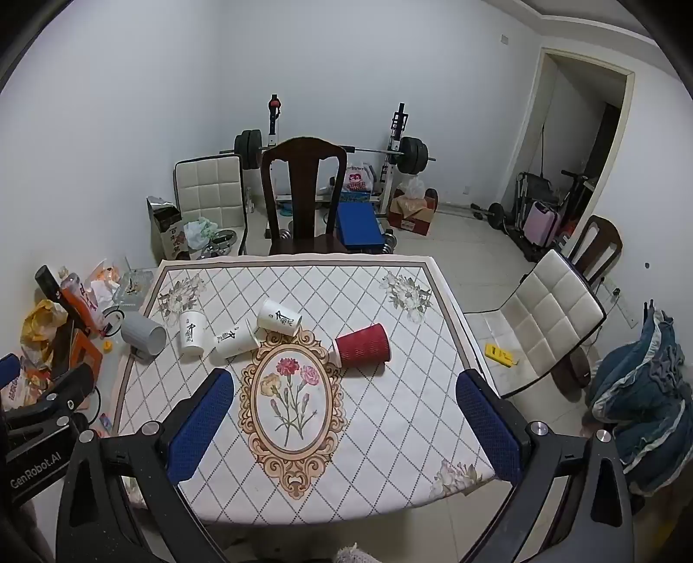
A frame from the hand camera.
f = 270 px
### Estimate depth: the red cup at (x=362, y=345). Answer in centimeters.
53.5 centimeters.

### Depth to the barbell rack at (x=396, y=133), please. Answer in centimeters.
185.7 centimeters.

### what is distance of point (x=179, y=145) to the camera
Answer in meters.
1.158 meters.

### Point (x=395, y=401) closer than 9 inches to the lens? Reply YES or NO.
NO.

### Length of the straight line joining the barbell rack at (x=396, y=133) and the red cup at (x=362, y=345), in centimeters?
197.1 centimeters.

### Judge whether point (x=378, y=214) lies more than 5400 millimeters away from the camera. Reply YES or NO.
NO.

